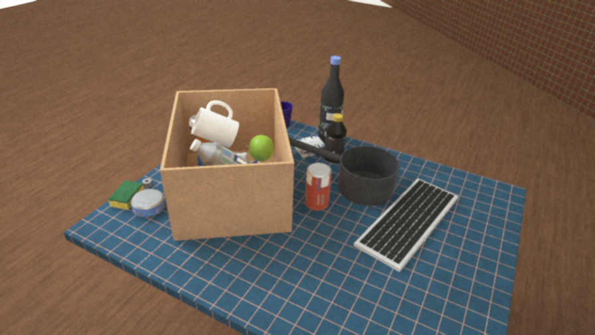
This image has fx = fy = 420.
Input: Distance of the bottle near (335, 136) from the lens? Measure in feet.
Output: 4.2 feet
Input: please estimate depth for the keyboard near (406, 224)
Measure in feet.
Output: 3.6 feet
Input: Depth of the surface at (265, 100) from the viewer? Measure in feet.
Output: 4.3 feet
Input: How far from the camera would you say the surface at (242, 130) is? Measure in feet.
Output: 4.4 feet
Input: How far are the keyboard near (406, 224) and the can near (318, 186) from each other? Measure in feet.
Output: 0.8 feet
